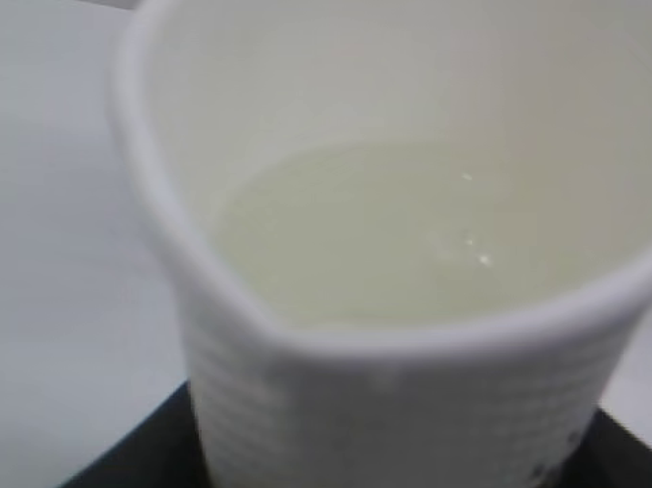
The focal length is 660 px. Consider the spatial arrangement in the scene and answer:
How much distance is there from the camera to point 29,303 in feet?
0.74

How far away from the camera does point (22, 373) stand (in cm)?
20.1

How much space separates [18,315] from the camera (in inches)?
8.68

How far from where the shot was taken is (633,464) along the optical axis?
8.4 centimetres

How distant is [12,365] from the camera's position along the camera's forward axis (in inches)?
8.01

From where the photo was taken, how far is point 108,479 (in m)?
0.08

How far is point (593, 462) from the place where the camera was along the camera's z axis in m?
0.09
